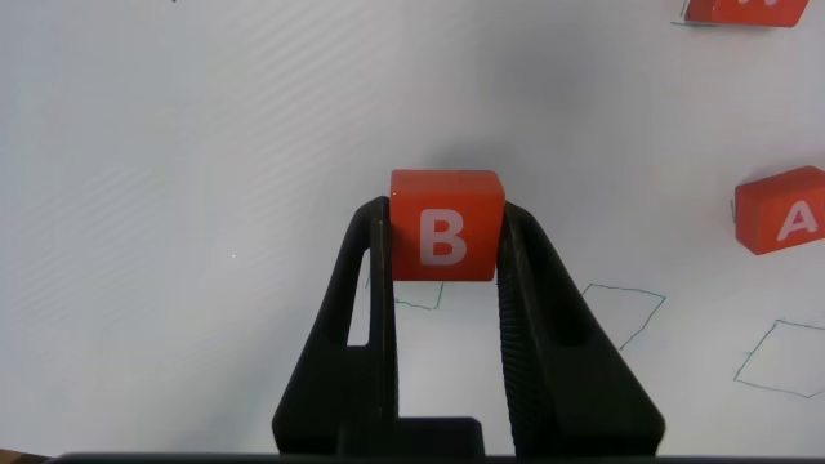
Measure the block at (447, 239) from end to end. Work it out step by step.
True size ≈ 3.1 cm
Opposite edges: (447, 170), (447, 280)
Apparent size = 280 - 170 = 110 px
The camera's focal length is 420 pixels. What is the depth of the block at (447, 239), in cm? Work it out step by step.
Depth = focal length · true size / apparent size = 420 · 3.1 / 110 = 11.8 cm
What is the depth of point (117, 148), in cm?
18.2
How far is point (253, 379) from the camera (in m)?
0.252
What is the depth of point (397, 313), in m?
0.223
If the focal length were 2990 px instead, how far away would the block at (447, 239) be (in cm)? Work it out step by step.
Depth = focal length · true size / apparent size = 2990 · 3.1 / 110 = 84.3 cm
